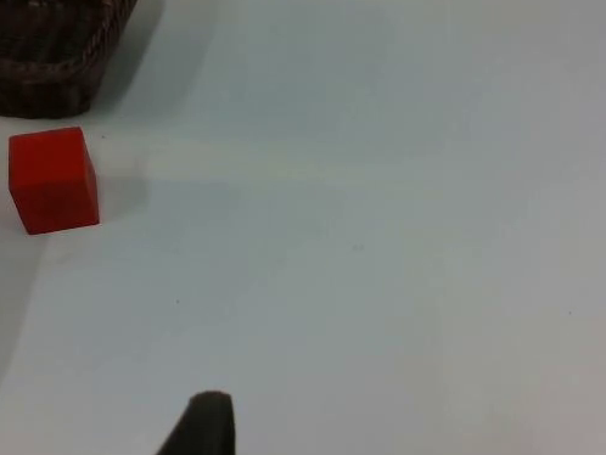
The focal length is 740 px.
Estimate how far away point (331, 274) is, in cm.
47.5
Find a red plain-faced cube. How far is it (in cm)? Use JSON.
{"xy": [52, 183], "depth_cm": 46.8}
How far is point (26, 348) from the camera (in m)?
0.446
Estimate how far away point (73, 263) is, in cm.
48.8
